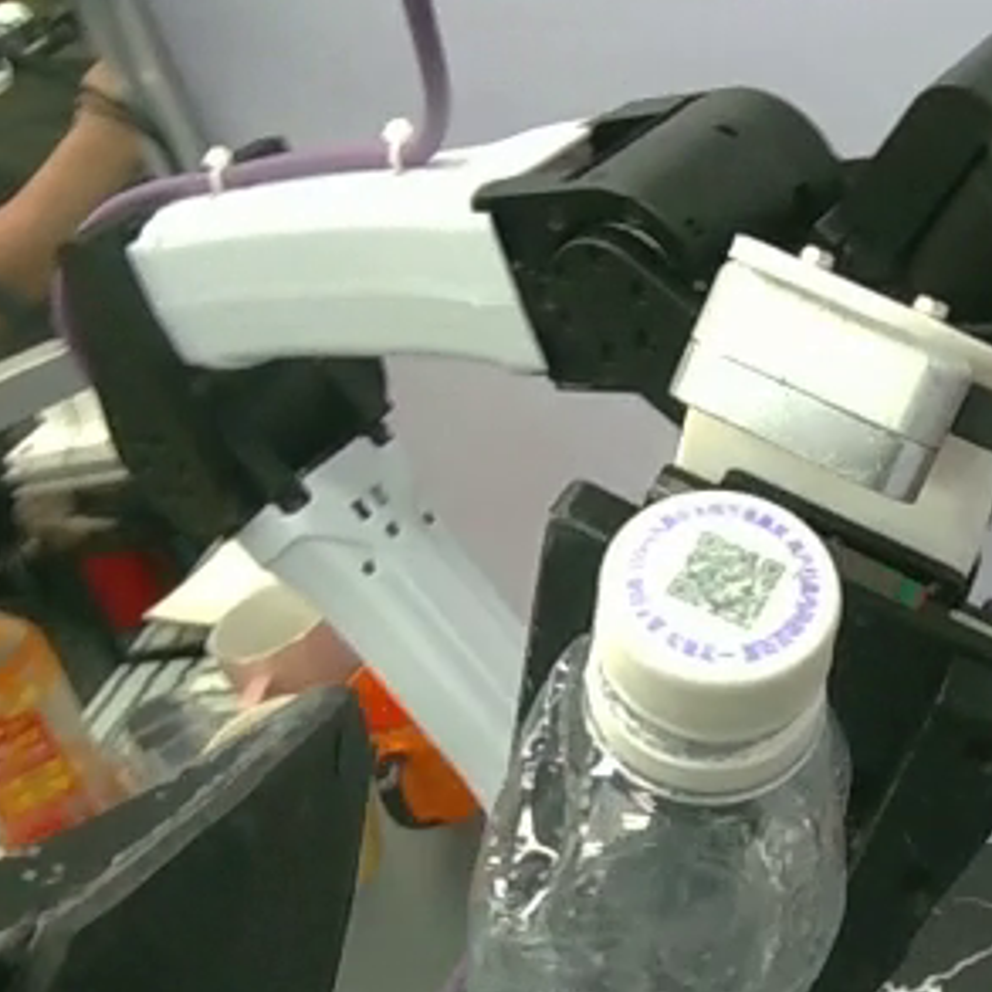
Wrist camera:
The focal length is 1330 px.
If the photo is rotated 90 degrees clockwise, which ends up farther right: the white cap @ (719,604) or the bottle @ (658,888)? The white cap.
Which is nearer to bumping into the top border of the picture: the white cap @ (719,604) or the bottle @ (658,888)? The white cap.
